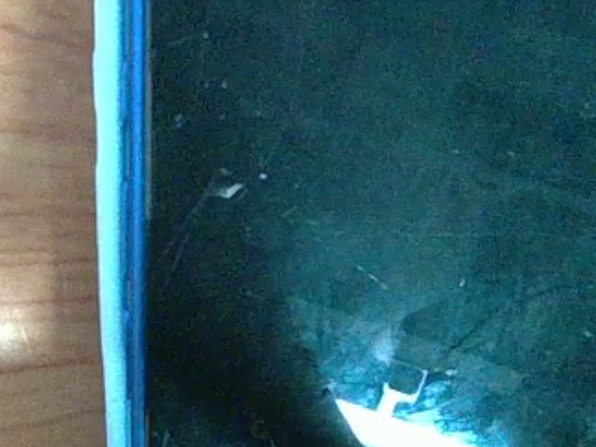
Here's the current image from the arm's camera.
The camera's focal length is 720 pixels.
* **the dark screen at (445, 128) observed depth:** 3.4 inches.
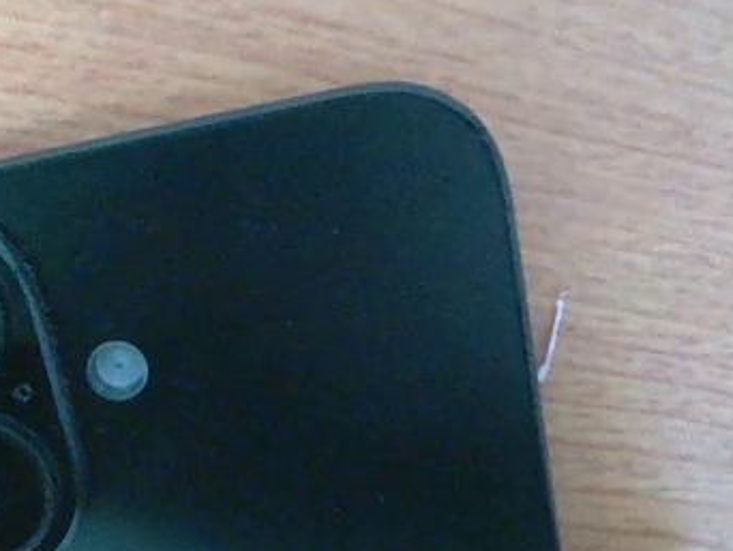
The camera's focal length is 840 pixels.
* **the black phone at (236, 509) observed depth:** 3.4 inches.
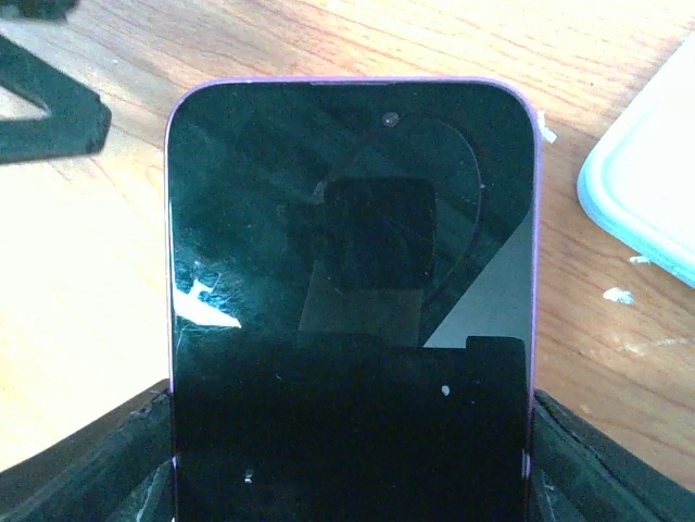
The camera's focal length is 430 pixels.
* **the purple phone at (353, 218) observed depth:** 3.0 inches.
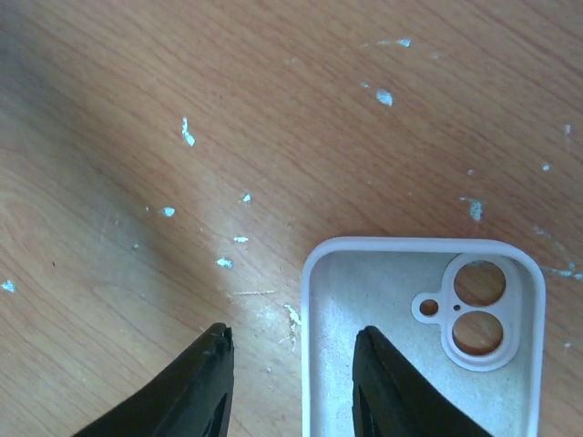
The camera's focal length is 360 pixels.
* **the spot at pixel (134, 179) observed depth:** 5.6 inches.
